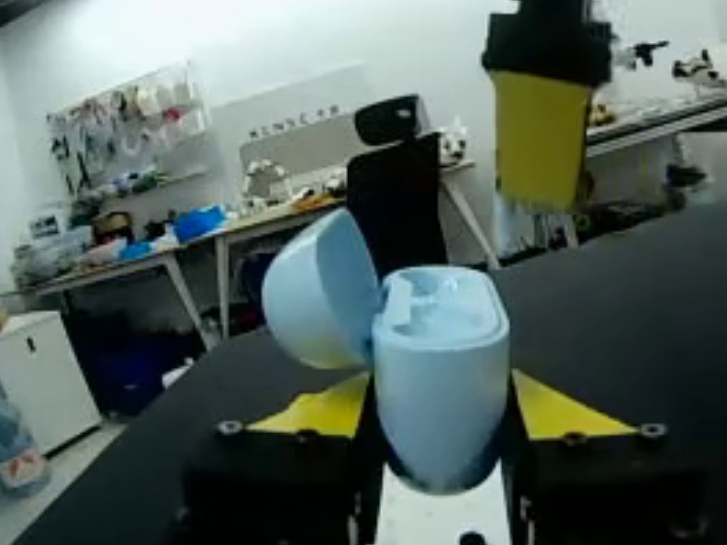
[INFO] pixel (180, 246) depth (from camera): 2.73 m
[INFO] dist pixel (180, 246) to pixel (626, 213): 2.18 m
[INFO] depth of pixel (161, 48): 3.18 m
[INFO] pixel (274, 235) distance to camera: 2.93 m
